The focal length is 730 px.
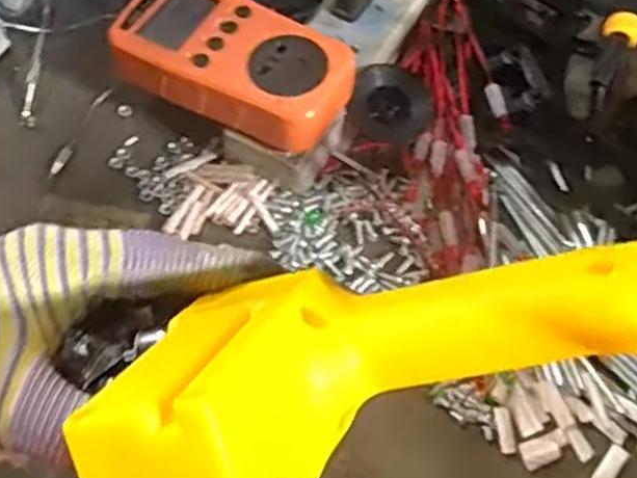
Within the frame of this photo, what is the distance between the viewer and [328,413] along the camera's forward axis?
0.228m

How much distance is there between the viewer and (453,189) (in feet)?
1.349

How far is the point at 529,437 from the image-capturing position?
1.179 ft

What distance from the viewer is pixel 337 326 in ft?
0.757

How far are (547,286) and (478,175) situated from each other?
0.207 m

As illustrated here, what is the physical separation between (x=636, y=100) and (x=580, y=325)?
29.5 cm

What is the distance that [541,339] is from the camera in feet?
0.710

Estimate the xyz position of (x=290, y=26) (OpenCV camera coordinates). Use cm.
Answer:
(-1.5, -11.5, 38.9)

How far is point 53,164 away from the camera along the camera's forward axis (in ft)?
1.335

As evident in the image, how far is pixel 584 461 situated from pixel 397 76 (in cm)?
21.7

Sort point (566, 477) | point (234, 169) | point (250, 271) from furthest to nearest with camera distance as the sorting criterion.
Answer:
point (234, 169) → point (566, 477) → point (250, 271)

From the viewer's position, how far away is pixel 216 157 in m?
0.423

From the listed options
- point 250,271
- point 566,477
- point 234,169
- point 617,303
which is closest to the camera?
point 617,303

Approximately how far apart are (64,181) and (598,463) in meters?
0.307

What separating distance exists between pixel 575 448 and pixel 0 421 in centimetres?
25.7

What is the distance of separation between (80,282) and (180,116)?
20.3cm

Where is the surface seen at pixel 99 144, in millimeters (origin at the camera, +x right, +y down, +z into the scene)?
(-131, -56, 424)

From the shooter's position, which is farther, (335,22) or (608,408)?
(335,22)

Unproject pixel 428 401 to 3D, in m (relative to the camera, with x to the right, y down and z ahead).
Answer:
(0.051, 0.077, 0.365)

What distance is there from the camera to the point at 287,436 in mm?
204

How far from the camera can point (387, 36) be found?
44.0 cm

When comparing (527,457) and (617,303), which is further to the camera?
(527,457)
